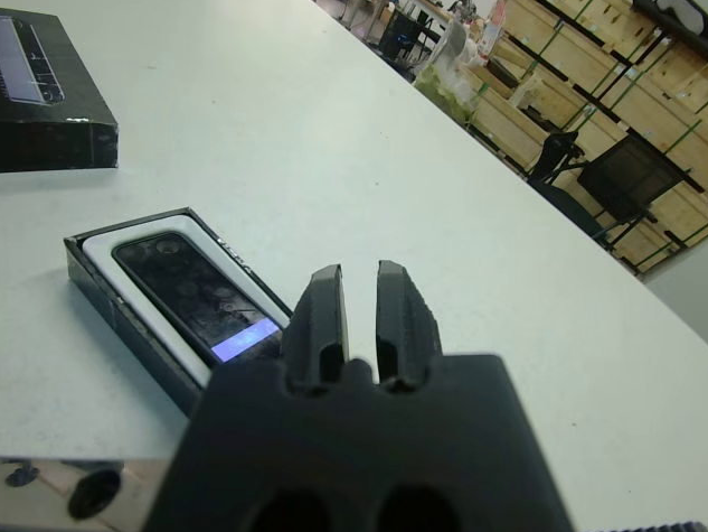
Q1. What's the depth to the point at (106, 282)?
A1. 118mm

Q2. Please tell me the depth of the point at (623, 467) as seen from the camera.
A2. 207mm

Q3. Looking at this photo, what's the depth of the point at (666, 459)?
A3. 234mm

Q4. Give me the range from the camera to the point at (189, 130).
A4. 234mm

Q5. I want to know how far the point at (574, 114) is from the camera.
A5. 2577mm

